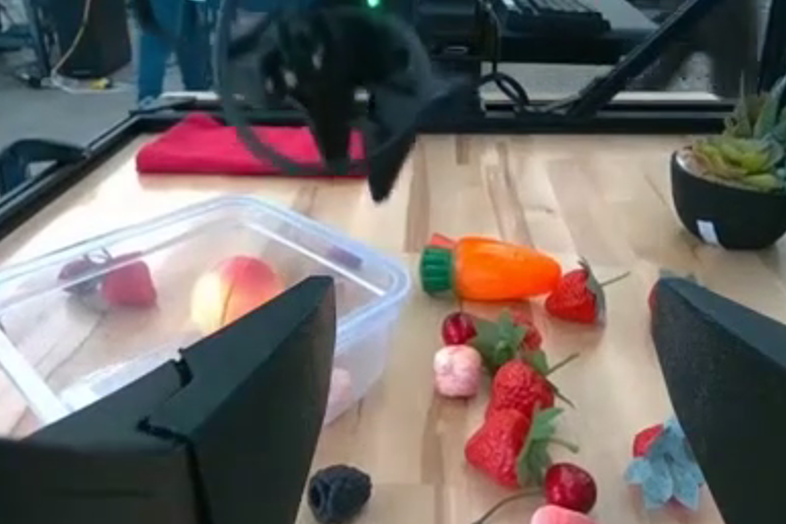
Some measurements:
Measuring sideways from the tupperware near x=72, y=345, which edge of the frame, right or left, could a ruler reach only in the longest distance? Format: JSON Answer: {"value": "right"}
If the tupperware near x=72, y=345 were pushed directly toward the centre of the photo, which way would it move in the image, right or left? Format: JSON Answer: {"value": "right"}
If something struck the strawberry near x=575, y=304 on its left as seen in the photo, would the strawberry near x=575, y=304 move toward the middle or the edge of the frame? Format: JSON Answer: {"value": "the edge"}
